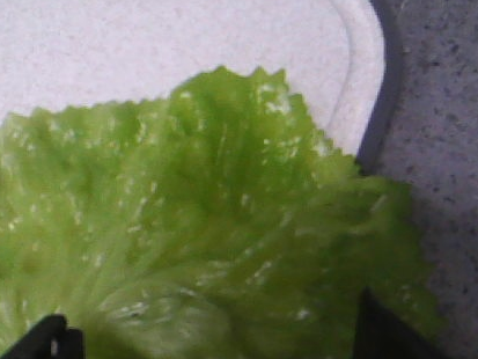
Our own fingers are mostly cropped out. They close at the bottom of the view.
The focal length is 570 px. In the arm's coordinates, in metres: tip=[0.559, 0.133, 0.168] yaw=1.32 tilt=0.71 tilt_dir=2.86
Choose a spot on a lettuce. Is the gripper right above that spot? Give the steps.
Lettuce: at (197, 228)
Where the gripper would land: (219, 355)
Offset right in the picture ≈ -0.005 m
Offset up in the picture ≈ 0.030 m
Picture right, in the arm's axes = (cos(yaw), sin(yaw)) = (cos(1.32), sin(1.32)) = (0.248, 0.969)
Picture up, in the arm's axes = (-sin(yaw), cos(yaw)) = (-0.969, 0.248)
Move = offset right × picture right + offset up × picture up = -0.005 × (0.248, 0.969) + 0.030 × (-0.969, 0.248) = (-0.030, 0.003) m
Target = tip + move = (0.559, 0.133) + (-0.030, 0.003) = (0.529, 0.136) m
Distance to move = √((-0.030)² + 0.003²) = 0.030 m
Lined up (within 0.02 m)? 0.030 ≥ 0.02, so no
